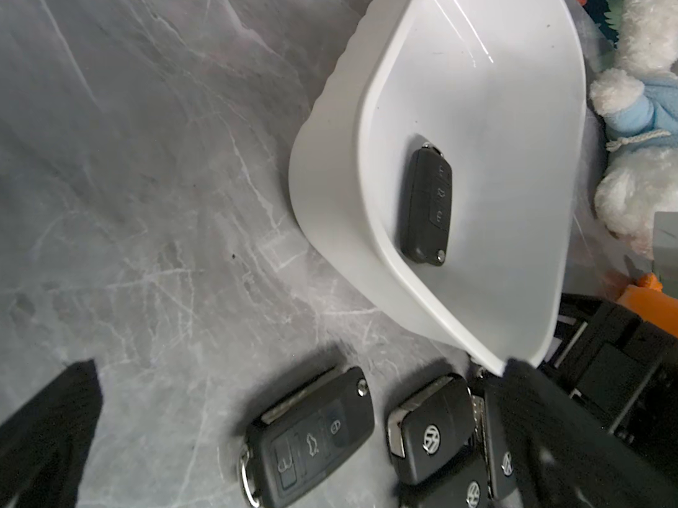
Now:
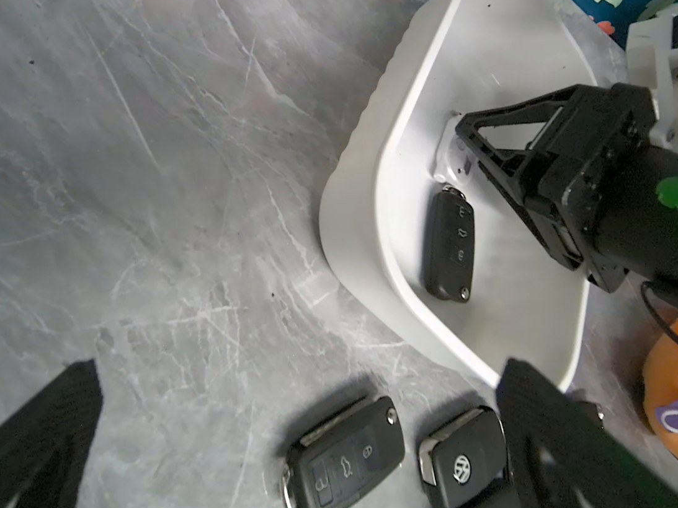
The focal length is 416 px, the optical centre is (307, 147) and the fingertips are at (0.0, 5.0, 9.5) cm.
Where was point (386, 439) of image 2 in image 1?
[356, 412]
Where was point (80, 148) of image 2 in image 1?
out of view
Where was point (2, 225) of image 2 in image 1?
out of view
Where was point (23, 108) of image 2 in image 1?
out of view
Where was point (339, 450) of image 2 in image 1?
[304, 427]
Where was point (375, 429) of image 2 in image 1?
[344, 402]
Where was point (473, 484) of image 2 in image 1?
[442, 454]
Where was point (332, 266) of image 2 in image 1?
[301, 226]
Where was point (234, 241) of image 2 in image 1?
[189, 194]
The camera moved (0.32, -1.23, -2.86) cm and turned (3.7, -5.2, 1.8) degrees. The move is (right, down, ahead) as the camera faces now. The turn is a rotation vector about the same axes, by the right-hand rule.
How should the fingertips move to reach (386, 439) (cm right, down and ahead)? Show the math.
Same point in image 1: (356, 412)
Lens distortion: small
Without the rotation = (356, 412) rotated by (-3.7, 5.2, -1.8) degrees = (407, 454)
Disparity in x = 407 − 386 = 21 px
Pixels from centre = 407 − 307 = 100 px
Depth = (focal length × move right − pixels from centre × move ahead) ÷ disparity = (416 × 0.32 − 100 × (-2.86)) ÷ 21 = (133.12 − (-286)) ÷ 21 = 419.12 ÷ 21 = 20.0 cm
Right of the camera ≈ 3.8 cm
Down from the camera ≈ 13.2 cm
From the fingertips = (right, down, depth) − fingertips = (3.8, 13.2, 20.0) − (0.0, 5.0, 9.5) = (3.8, 8.2, 10.5) cm
Between the fingers? no
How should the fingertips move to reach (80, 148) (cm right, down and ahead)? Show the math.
Same point in image 1: out of view, so can't triangulate
Depth by eye ≈ 17.9 cm
Right of the camera = (x − centre x) × depth ÷ focal length = (80 − 307) × 17.9 ÷ 416 = -9.8 cm
Down from the camera = (y − centre y) × depth ÷ focal length = (148 − 147) × 17.9 ÷ 416 = 0.0 cm
From the fingertips = (right, down, depth) − fingertips = (-9.8, 0.0, 17.9) − (0.0, 5.0, 9.5) = (-9.8, -5.0, 8.4) cm
Between the fingers? no
